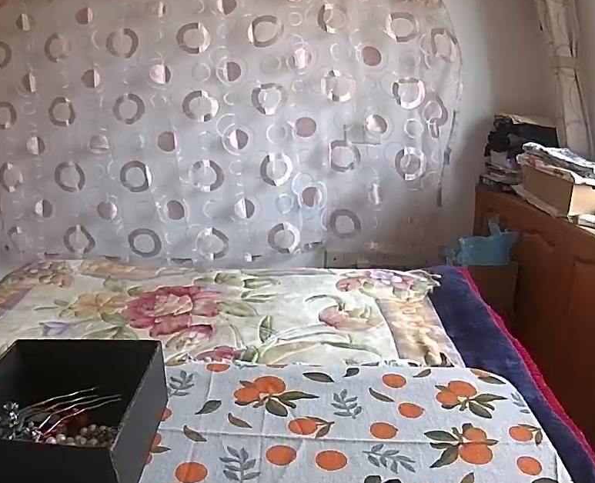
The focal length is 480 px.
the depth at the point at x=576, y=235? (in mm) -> Around 1451 mm.
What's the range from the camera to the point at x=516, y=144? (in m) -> The camera is 1.936 m from the point at x=516, y=144.
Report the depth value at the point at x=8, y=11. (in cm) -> Roughly 181.9 cm from the viewpoint.
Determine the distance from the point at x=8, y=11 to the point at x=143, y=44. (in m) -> That's roughly 0.725 m.
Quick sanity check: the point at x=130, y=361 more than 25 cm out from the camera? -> yes
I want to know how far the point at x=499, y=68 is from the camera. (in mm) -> The point at x=499, y=68 sits about 2081 mm away.
